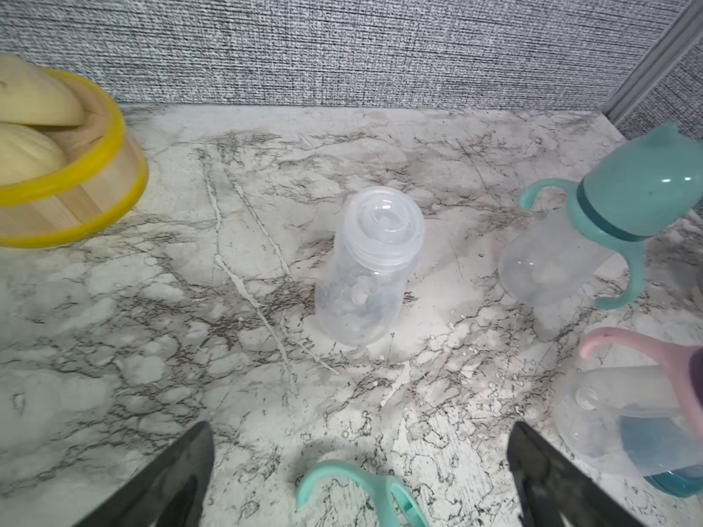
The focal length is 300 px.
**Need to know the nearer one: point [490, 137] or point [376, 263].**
Point [376, 263] sits closer.

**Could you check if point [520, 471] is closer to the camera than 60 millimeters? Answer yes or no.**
No

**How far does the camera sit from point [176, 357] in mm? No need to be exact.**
242 millimeters, roughly.

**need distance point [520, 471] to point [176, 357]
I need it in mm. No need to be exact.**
The distance is about 249 millimeters.

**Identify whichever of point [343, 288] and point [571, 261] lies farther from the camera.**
Point [571, 261], by depth.

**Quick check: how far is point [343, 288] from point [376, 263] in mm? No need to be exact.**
Estimated: 38 millimeters.

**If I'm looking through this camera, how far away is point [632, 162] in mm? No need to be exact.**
Close to 207 millimeters.

